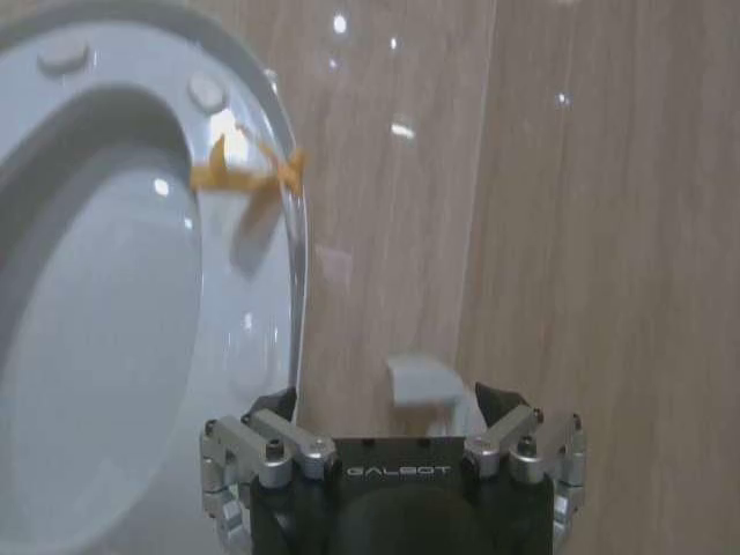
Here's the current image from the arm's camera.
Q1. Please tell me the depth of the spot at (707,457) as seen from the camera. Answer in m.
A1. around 0.278 m

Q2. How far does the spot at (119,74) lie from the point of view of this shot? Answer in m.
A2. around 0.361 m

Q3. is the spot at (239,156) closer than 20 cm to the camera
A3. nope

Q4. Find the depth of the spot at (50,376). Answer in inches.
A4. around 13.8 in

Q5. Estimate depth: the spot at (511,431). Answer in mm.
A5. around 136 mm

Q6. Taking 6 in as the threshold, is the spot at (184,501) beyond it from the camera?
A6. yep

